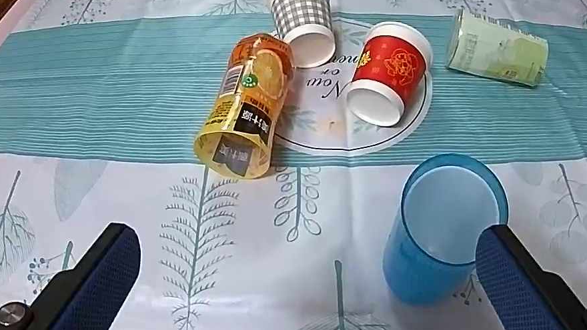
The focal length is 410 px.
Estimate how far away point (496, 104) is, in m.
0.394
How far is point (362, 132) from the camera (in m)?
0.375
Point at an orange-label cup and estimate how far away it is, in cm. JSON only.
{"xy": [245, 104], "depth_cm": 32.1}
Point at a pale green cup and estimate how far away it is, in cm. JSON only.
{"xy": [498, 50], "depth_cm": 37.6}
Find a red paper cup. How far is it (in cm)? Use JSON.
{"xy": [386, 72], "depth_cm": 34.7}
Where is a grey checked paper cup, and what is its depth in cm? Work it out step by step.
Location: (301, 17)
Opposite edges: (274, 25), (331, 17)
Apparent size = √((331 − 274)² + (25 − 17)²) = 58 px
Real size ≈ 5.9 cm
Depth = focal length × real size ÷ apparent size = 410 × 5.9 ÷ 58 = 41.7 cm
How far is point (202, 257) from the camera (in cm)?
29.6
